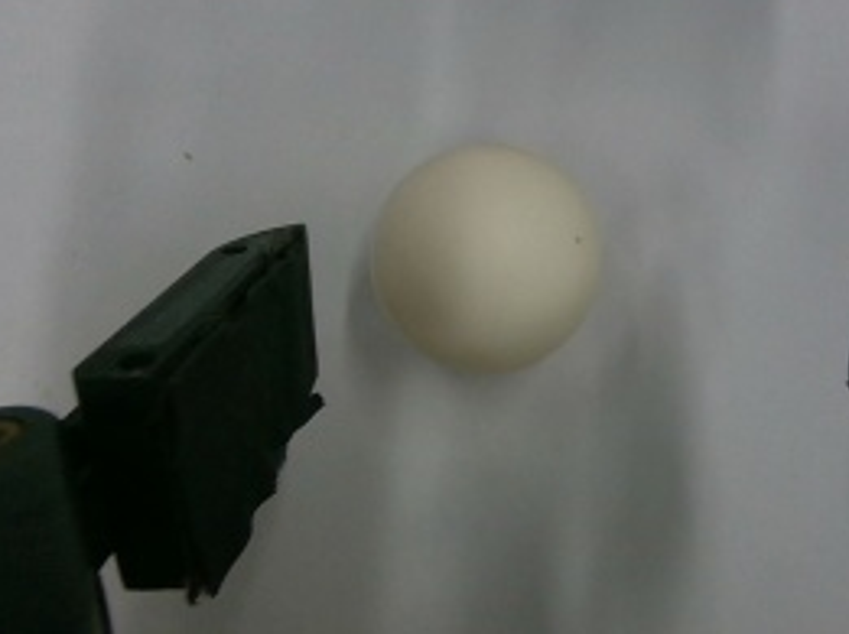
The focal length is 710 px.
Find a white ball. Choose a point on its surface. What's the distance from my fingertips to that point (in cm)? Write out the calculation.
Where the fingertips would meet: pixel (580, 291), depth: about 11.4 cm
White ball: pixel (483, 248), depth: about 11.2 cm
Ahead = object depth - fingertip depth = 11.2 - 11.4 = -0.2 cm
Right of the fingertips: about -1.6 cm
Down from the fingertips: about -0.7 cm
Straight-line distance = sqrt(ahead^2 + right^2 + down^2) = sqrt((-0.2)^2 + (-1.6)^2 + (-0.7)^2) = 1.8 cm
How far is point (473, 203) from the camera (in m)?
0.116
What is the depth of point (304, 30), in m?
0.152
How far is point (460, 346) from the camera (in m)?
0.116
